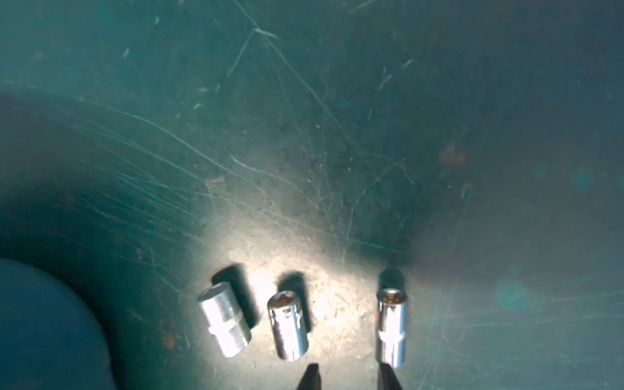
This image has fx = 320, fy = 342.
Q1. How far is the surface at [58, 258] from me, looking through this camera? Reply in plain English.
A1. The distance from the camera to the surface at [58, 258] is 5.3 inches.

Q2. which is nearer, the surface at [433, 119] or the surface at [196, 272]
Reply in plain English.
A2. Between the surface at [433, 119] and the surface at [196, 272], the one more in the foreground is the surface at [433, 119].

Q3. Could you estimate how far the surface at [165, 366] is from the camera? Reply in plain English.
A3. The surface at [165, 366] has a depth from the camera of 5.4 inches.

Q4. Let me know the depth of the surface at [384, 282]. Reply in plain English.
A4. The range from the camera to the surface at [384, 282] is 4.6 inches.

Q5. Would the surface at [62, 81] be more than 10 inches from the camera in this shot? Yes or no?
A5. No

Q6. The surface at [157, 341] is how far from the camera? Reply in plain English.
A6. By my estimate, the surface at [157, 341] is 5.3 inches from the camera.

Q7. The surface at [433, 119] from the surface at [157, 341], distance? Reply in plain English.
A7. distance from the surface at [433, 119] to the surface at [157, 341] is roughly 5.4 inches

